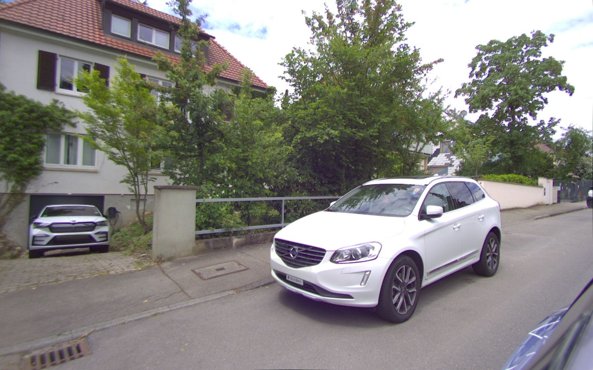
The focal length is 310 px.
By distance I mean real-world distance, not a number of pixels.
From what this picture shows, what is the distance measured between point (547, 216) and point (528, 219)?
2.73m

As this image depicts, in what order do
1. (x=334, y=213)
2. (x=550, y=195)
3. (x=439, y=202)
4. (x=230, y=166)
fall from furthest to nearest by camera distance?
1. (x=550, y=195)
2. (x=230, y=166)
3. (x=439, y=202)
4. (x=334, y=213)

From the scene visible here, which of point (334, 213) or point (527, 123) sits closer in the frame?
point (334, 213)

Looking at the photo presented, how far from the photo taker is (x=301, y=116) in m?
8.42

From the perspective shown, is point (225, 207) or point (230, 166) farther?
point (230, 166)

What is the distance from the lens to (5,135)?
1143cm

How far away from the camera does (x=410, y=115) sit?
10236 mm

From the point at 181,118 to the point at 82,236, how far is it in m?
4.56

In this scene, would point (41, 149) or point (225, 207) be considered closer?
point (225, 207)

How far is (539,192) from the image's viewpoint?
2045 centimetres

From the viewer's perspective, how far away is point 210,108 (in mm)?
6726

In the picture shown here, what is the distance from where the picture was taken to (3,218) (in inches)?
453

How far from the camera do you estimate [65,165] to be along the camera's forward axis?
500 inches

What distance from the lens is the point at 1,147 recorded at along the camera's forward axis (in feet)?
37.2

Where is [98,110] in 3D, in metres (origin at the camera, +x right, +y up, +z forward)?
(-5.76, 2.04, 9.08)

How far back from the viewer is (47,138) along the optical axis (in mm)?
12397

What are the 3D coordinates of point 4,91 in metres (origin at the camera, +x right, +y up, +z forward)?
(-10.79, 3.27, 11.50)

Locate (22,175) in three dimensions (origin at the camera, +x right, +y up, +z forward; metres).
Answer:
(-10.37, 0.22, 11.75)

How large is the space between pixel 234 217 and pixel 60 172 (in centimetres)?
1011

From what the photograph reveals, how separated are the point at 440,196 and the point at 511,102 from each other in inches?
938

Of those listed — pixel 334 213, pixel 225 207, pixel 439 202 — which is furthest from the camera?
pixel 225 207

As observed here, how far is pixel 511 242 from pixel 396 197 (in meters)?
4.86

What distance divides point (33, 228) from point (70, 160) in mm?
5957
